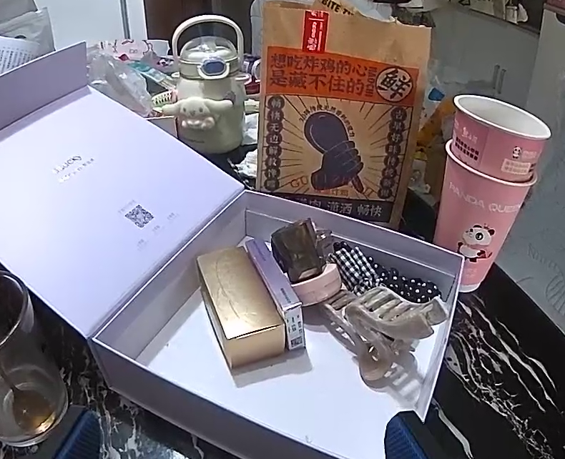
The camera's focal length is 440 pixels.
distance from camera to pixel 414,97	38 centimeters
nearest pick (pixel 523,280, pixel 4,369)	pixel 4,369
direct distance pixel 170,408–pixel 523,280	80 centimeters
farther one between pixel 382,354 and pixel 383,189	pixel 383,189
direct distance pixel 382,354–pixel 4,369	27 centimeters
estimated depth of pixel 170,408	27 centimeters
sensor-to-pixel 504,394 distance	31 centimeters
